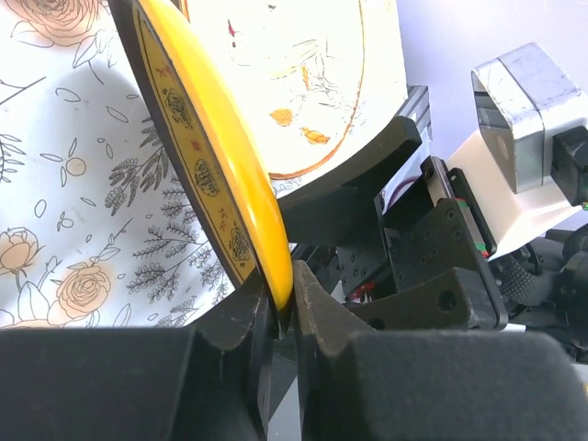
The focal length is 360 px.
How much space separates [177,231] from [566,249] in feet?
0.771

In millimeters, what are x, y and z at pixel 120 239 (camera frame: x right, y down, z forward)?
(-93, 9, 200)

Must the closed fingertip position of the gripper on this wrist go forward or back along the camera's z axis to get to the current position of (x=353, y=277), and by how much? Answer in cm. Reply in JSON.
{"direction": "forward", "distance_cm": 7.3}

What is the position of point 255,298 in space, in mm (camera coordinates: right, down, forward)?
(-8, 20, 98)

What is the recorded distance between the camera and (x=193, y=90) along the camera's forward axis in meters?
0.081

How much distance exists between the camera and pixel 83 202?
0.182m

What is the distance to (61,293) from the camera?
0.180 m

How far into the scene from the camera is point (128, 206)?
0.201 meters

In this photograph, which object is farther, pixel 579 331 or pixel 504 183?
pixel 579 331

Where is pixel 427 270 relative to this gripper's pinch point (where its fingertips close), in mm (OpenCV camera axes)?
(65, 3, 13)

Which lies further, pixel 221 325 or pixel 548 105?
pixel 548 105

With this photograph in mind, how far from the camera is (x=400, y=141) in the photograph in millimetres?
183

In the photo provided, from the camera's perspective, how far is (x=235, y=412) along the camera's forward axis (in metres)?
0.062

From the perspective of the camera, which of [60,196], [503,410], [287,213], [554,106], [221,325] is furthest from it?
[287,213]

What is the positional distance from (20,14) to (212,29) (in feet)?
0.317

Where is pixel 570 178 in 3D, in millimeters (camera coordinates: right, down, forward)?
(96, -15, 121)

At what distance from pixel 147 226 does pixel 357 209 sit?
12.5 centimetres

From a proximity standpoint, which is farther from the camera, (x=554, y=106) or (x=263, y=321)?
(x=554, y=106)

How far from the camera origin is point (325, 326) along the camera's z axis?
0.079 meters

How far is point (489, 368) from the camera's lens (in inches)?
1.24

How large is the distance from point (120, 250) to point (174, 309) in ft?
0.191

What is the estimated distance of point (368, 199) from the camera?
20.9 centimetres

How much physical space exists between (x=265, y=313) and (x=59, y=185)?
13.4 cm

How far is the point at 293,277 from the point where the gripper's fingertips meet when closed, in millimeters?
26

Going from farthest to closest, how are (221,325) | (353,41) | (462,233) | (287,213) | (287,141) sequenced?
(353,41) → (287,141) → (287,213) → (462,233) → (221,325)

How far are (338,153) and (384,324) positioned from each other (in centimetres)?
24.6

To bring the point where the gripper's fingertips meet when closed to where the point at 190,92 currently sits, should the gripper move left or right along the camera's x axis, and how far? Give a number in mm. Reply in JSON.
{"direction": "left", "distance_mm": 20}
